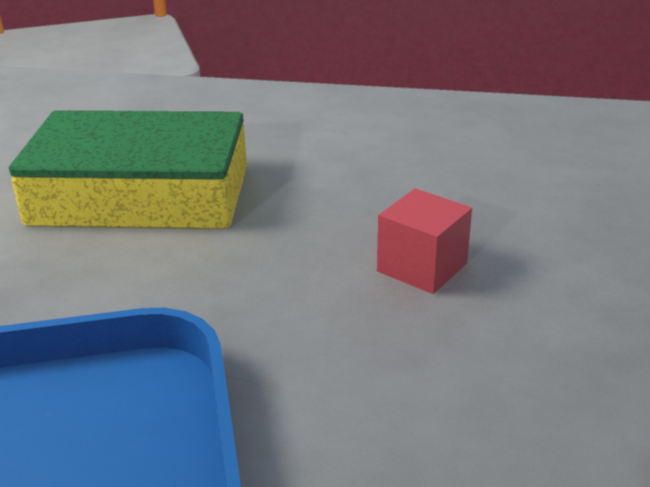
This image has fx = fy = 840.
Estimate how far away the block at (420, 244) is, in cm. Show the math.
Physical span ≈ 4.5 cm
Opposite edges: (407, 283), (437, 196)
Span in the image = √((437 − 407)² + (283 − 196)²) = 92 px
Depth = focal length × physical span ÷ span in the image = 840 × 4.5 ÷ 92 = 41.1 cm
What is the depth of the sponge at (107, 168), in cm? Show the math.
Physical span ≈ 12.9 cm
Opposite edges: (8, 168), (245, 170)
Span in the image = √((245 − 8)² + (170 − 168)²) = 237 px
Depth = focal length × physical span ÷ span in the image = 840 × 12.9 ÷ 237 = 45.7 cm
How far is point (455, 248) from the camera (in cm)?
40.3
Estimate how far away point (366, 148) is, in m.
0.531
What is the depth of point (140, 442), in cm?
31.8
